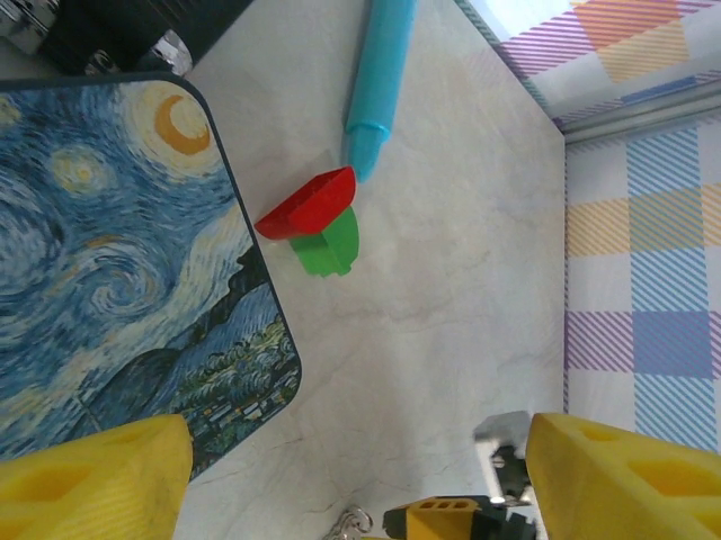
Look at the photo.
Compare the depth of the surface at (291, 72) and the surface at (215, 494). Which is farther?

surface at (291, 72)

Estimate depth: the surface at (306, 246). In cm, please. Just the number.

26.8

Estimate the distance between the camera and the green block at (329, 242). In cm, please. Just the number.

25.6

